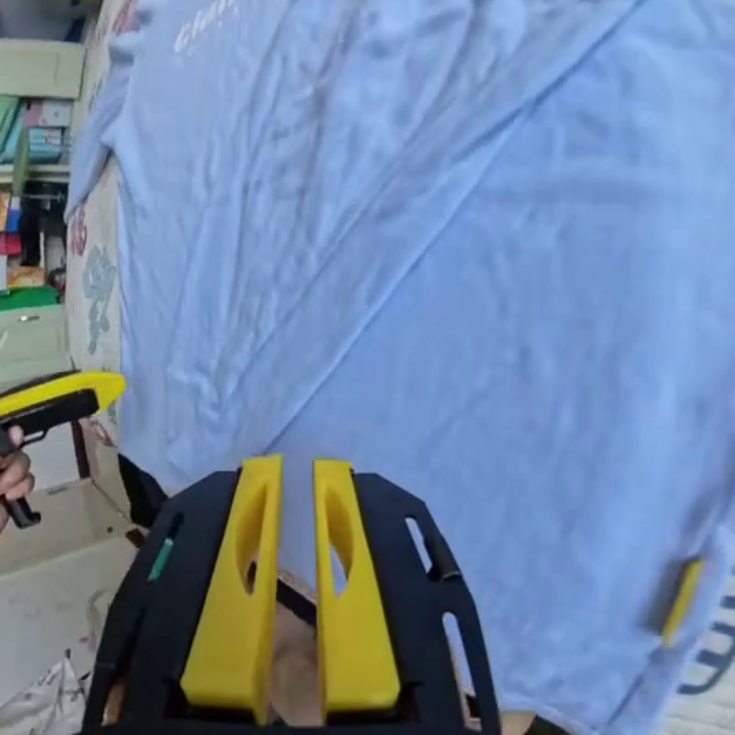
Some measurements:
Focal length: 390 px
the spot at pixel (570, 565) z distance from camera - 180 millimetres.
camera-to-spot at pixel (307, 131) distance - 265 millimetres.
viewer distance to the spot at pixel (307, 436) - 285 millimetres.
sensor-to-spot at pixel (146, 653) distance - 48 millimetres.
the spot at pixel (625, 425) z distance from camera - 167 millimetres.
